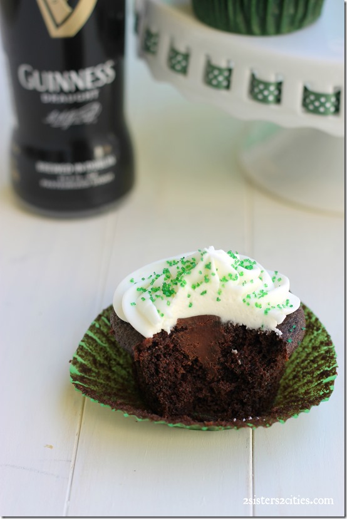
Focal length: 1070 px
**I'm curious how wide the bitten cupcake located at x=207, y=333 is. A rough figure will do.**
Best guess: 7 cm.

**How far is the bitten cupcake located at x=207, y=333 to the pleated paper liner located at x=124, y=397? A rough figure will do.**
About 4 cm, straight-line.

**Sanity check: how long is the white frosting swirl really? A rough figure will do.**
My estimate is 7 cm.

